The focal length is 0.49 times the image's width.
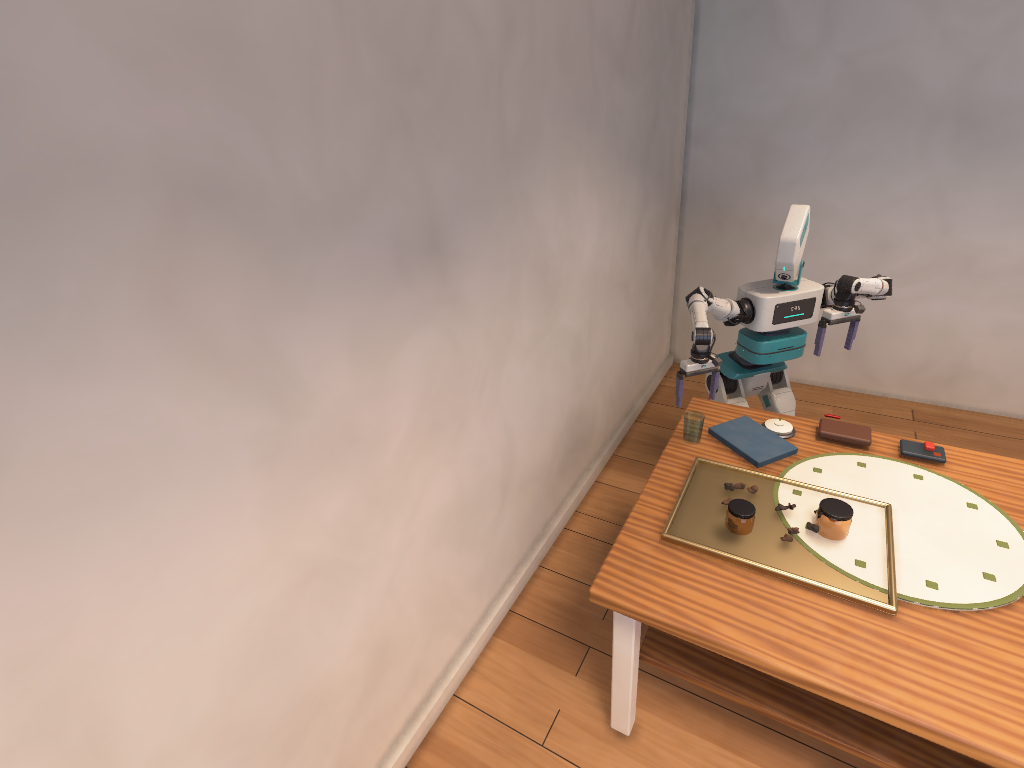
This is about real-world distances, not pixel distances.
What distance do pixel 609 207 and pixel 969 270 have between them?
2.26m

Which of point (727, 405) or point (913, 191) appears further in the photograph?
point (913, 191)

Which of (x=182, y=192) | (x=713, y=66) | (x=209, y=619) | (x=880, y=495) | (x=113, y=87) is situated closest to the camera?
(x=113, y=87)

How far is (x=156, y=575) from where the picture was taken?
3.172 ft

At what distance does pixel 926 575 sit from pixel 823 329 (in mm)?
894

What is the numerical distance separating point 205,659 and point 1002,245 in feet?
13.39

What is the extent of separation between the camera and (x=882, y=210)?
3.12 m

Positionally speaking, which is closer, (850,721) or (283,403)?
(283,403)

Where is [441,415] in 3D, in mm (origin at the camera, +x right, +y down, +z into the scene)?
(-224, 100, 1656)

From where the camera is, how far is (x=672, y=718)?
1854mm

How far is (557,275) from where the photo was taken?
2.19 meters

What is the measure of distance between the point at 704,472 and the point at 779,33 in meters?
2.73

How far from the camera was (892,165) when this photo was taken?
300.6 cm

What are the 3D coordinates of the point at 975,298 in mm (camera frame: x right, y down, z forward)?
(2744, -506, 3085)

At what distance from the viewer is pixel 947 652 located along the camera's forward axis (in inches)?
48.44

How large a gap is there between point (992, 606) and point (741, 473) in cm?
70.3

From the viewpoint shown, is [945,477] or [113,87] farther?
[945,477]

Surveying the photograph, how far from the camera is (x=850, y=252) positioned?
3298 mm

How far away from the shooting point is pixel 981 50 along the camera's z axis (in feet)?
8.63

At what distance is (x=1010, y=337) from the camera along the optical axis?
10.116 feet

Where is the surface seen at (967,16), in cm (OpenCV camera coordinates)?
(227.7, -183.7, 260.4)

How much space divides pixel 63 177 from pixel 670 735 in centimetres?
219.9

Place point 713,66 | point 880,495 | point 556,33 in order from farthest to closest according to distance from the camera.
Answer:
1. point 713,66
2. point 556,33
3. point 880,495
